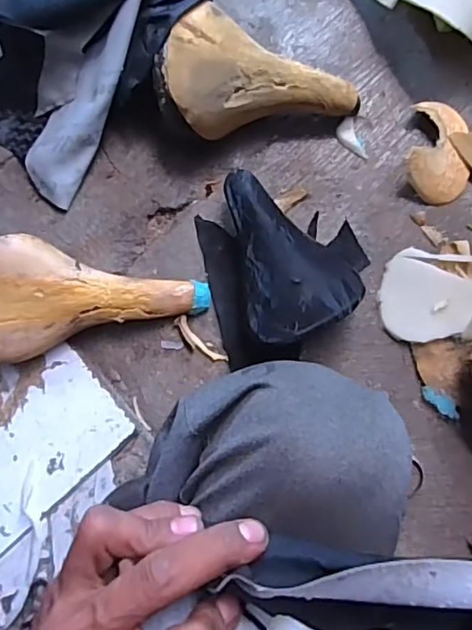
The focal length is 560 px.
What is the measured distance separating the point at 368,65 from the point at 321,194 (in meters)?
0.181

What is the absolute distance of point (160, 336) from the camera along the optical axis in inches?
25.60

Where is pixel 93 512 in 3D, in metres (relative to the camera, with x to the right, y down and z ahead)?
(-0.064, 0.088, 0.269)

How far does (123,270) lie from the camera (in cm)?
66.0

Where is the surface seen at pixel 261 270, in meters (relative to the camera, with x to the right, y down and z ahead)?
(0.027, -0.050, 0.595)

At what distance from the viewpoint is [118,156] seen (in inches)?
26.31

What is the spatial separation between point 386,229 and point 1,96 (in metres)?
0.498

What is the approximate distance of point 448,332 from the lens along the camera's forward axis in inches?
24.32

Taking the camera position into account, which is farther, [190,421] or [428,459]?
[428,459]

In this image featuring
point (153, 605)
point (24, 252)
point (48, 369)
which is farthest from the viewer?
point (48, 369)

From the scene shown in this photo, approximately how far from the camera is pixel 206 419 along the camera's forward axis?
13.58 inches

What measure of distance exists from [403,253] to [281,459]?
15.71 inches

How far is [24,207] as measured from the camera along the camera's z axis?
676 millimetres

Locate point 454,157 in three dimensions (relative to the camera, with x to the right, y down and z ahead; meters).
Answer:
(0.256, -0.185, 0.628)

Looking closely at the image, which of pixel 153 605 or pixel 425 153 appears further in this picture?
pixel 425 153

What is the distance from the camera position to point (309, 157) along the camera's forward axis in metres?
0.658

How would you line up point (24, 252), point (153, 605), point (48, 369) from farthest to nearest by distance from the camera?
point (48, 369)
point (24, 252)
point (153, 605)

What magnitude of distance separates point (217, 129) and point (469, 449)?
446 millimetres

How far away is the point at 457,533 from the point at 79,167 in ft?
1.907

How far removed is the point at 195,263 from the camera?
0.653 m

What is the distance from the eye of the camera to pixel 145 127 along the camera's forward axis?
2.161 feet

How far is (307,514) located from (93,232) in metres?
0.466

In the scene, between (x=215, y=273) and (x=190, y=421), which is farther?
(x=215, y=273)
